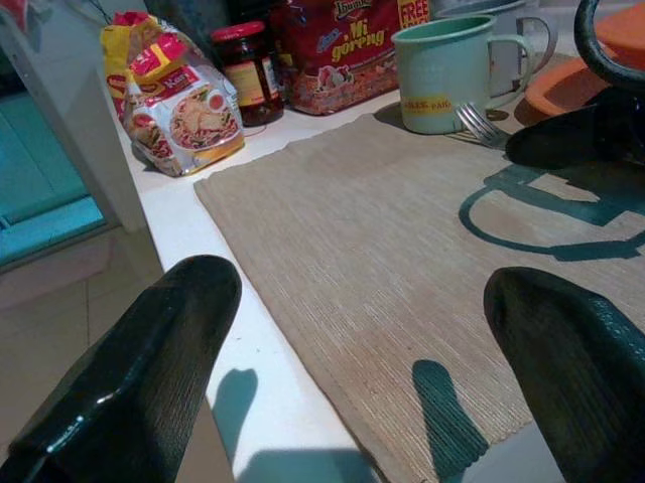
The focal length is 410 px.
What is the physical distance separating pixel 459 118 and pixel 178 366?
0.315 m

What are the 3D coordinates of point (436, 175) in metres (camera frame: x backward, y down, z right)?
(-0.289, -0.046, 0.077)

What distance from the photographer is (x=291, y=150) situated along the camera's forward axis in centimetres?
38.2

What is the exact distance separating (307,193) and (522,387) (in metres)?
0.235

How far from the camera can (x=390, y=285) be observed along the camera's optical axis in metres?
0.207

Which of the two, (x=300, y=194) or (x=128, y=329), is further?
(x=300, y=194)

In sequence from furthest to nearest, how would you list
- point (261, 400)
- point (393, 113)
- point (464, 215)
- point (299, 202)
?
1. point (393, 113)
2. point (299, 202)
3. point (464, 215)
4. point (261, 400)

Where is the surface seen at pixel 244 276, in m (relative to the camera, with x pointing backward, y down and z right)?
(-0.240, 0.021, -0.049)

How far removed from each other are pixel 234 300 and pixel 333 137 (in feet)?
1.017

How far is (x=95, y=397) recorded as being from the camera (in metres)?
0.055

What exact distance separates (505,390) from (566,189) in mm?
148

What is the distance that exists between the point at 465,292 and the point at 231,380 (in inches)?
4.50

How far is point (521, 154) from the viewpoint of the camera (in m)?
0.255

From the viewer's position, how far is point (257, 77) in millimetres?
443

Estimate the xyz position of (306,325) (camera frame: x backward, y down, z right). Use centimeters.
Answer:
(-19.6, 4.0, -1.0)

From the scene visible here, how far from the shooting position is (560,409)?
0.240ft

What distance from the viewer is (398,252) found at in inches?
8.93

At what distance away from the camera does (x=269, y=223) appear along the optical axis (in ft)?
0.922

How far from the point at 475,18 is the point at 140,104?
11.56 inches

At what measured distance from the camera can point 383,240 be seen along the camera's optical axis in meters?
0.239

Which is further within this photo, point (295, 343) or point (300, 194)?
point (300, 194)

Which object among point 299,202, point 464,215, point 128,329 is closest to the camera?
point 128,329
